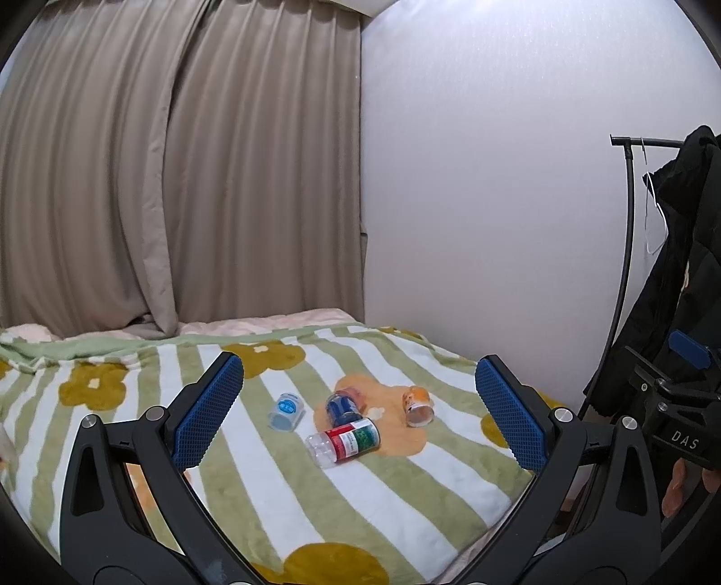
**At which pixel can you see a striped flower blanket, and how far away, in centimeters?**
(270,504), 31.3 cm

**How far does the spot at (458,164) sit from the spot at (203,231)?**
Roughly 101.6 cm

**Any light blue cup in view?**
Yep

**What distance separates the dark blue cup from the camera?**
Roughly 52.6 cm

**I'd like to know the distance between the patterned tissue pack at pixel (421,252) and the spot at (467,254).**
There isn't a patterned tissue pack in this view.

